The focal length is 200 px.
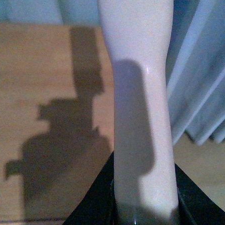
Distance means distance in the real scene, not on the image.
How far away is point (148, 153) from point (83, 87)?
317mm

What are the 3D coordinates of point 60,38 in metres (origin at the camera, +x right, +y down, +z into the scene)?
(-0.118, -0.166, 0.451)

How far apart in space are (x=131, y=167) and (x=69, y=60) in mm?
376

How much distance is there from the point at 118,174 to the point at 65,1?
1.503 feet

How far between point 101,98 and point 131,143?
0.953 ft

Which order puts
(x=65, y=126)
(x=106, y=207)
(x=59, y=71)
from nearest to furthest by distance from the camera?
(x=106, y=207)
(x=65, y=126)
(x=59, y=71)

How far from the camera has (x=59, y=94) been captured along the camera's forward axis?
1.183ft

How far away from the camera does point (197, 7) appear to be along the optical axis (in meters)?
0.356

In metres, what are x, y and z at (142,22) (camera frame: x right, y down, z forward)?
(0.013, -0.039, 0.085)

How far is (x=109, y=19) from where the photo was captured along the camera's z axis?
9.1 cm

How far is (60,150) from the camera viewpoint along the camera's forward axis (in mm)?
298

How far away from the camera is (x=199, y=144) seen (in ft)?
2.712

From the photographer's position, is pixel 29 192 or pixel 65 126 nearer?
pixel 29 192

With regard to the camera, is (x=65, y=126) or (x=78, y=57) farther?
(x=78, y=57)

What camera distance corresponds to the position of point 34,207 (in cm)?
25.2

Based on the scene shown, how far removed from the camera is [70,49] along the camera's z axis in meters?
0.432

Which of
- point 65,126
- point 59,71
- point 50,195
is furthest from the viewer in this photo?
point 59,71

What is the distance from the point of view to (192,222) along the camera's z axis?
0.059 m

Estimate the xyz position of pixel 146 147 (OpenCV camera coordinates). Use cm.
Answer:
(1.2, 1.3, 7.1)

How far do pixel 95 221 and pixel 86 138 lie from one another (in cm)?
25.5

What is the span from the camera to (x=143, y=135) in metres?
0.072

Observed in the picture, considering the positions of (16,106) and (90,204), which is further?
(16,106)

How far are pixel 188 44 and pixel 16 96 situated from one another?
359 mm
